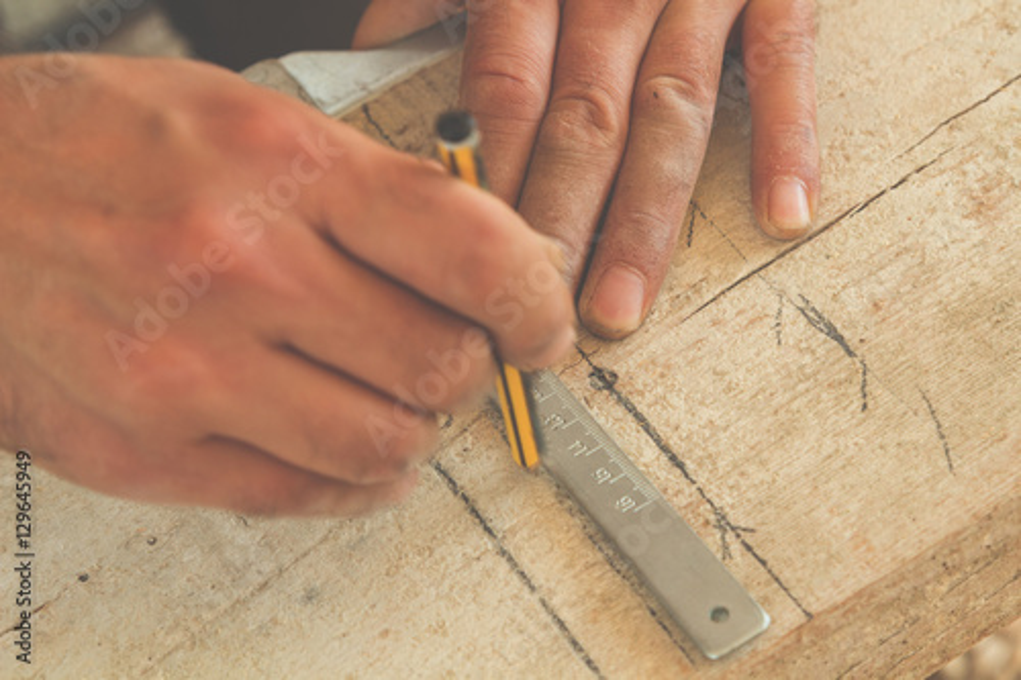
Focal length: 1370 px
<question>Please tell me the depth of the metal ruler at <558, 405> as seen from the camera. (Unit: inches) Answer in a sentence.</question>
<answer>From where the picture was taken, the metal ruler at <558, 405> is about 15.7 in away.</answer>
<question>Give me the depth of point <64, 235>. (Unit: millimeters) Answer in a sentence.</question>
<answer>The camera is separated from point <64, 235> by 313 mm.</answer>
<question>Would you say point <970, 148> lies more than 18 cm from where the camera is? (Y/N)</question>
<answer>Y</answer>
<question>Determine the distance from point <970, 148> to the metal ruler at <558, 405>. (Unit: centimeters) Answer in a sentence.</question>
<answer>Measured point to point, point <970, 148> and the metal ruler at <558, 405> are 15.6 cm apart.</answer>
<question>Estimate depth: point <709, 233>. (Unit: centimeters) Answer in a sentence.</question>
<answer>Measured from the camera, point <709, 233> is 43.0 cm away.</answer>
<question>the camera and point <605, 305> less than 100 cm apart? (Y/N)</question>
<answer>Y</answer>
